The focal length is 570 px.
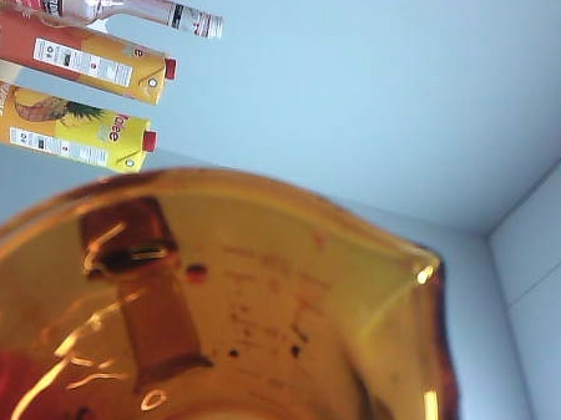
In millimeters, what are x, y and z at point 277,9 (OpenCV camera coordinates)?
(-11, -696, 1962)

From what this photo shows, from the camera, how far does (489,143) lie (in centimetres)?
243.1

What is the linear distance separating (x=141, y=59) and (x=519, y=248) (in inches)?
91.06

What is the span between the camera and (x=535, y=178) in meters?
2.594

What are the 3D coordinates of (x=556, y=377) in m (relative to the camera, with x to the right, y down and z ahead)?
(1.095, 0.663, 2.295)

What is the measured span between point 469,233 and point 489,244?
108 mm

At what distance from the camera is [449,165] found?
254.3 cm

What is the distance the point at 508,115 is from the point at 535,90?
0.142 meters

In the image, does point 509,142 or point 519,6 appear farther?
point 509,142

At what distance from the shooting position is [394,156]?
251.7cm

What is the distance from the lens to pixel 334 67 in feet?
7.043

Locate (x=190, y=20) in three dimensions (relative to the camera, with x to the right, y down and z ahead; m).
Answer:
(-0.114, -0.240, 0.714)

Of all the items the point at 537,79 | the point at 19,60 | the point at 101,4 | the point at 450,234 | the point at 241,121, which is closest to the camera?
the point at 101,4

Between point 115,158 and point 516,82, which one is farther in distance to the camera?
point 516,82

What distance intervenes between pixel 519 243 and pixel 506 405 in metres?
0.748

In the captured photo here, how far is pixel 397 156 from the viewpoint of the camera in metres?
2.516

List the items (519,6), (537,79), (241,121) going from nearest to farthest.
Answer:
(519,6), (537,79), (241,121)

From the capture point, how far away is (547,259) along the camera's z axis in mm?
2473

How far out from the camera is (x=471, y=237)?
2.867 metres

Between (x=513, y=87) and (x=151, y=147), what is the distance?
179.6 centimetres

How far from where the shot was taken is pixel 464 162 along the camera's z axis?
2524 mm

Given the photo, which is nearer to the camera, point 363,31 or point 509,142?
point 363,31

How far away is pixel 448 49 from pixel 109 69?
1.588 m
